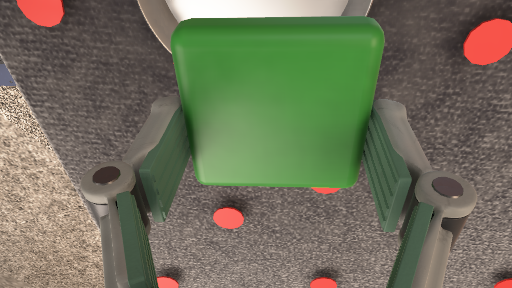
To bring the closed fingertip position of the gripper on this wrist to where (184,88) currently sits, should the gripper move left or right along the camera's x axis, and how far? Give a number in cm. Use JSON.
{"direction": "left", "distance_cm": 3.2}

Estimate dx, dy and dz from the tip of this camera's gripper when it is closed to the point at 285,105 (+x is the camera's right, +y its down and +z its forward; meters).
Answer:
(0.003, -0.011, -0.014)

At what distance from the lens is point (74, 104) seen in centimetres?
49.6

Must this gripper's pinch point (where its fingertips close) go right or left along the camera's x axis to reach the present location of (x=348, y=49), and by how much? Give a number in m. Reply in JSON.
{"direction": "right", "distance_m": 0.021}

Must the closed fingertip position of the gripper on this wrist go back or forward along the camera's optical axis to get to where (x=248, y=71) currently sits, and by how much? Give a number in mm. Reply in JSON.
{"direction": "back", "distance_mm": 21}

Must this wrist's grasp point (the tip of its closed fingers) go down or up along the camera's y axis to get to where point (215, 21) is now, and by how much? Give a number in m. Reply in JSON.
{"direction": "up", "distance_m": 0.037}

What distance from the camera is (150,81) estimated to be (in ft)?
1.526

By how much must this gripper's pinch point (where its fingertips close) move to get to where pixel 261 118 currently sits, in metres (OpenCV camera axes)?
(-0.005, -0.006, -0.010)

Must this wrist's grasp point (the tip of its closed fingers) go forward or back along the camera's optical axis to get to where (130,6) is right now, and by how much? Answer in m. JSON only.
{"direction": "forward", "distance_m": 0.271}

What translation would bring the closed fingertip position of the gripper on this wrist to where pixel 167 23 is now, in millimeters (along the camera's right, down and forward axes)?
(-107, -133, 258)

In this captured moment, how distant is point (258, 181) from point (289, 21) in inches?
2.56

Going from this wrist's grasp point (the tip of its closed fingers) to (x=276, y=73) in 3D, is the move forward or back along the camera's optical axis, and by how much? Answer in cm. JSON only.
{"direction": "back", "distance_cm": 2.1}

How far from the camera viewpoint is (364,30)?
4.23 inches

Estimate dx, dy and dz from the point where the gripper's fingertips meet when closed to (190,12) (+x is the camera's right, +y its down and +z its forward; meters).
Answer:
(-0.082, -0.148, 0.265)

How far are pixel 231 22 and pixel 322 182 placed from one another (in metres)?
0.072

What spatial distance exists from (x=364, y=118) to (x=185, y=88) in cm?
6.4

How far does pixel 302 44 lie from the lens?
0.358 ft

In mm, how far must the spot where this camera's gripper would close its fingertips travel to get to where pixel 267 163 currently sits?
11

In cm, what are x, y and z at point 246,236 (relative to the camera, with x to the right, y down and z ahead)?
(-1.8, 17.1, 64.8)

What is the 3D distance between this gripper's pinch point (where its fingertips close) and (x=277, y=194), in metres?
0.450
